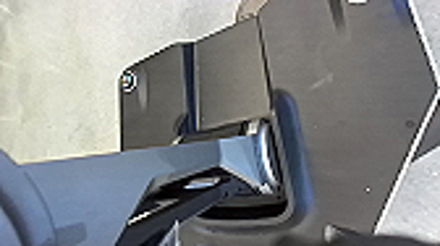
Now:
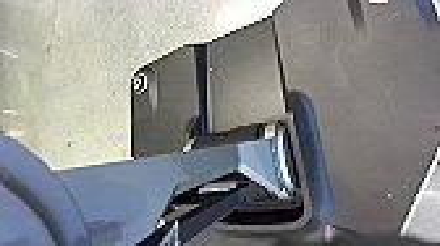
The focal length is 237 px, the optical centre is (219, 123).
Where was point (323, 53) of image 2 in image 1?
[305, 52]
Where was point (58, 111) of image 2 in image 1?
[48, 110]
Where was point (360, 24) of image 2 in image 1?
[340, 24]
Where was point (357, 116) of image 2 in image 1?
[337, 113]
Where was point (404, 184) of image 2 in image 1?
[381, 177]
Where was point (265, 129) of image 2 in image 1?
[249, 126]
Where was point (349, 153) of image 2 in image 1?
[330, 148]
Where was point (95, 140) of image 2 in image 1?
[85, 139]
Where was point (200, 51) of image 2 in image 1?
[187, 50]
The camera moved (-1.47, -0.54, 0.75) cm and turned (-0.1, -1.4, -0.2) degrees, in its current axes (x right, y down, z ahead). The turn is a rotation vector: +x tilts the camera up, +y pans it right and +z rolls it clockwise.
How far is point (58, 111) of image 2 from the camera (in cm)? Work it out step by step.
Same point in image 1: (48, 110)
Lens distortion: small
With the camera's turn undone = (48, 110) rotated by (0.1, 1.4, 0.2) degrees = (57, 109)
Parallax in y = 109 - 111 = -2 px, too small to triangulate
Depth by eye ~ 128.4 cm
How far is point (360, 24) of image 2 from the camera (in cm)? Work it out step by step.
Same point in image 1: (340, 24)
Lens distortion: small
With the camera's turn undone = (340, 24) rotated by (0.1, 1.4, 0.2) degrees = (348, 23)
Parallax in x = 348 - 360 = -12 px
Pixels from centre = 348 - 219 = 129 px
Depth = (focal length * move right - pixels from centre * move ahead) / parallax = (237 * (-1.47) - 129 * 0.75) / (-12) = (-348.39 - 96.75) / (-12) = -445.14 / (-12) = 37.1 cm
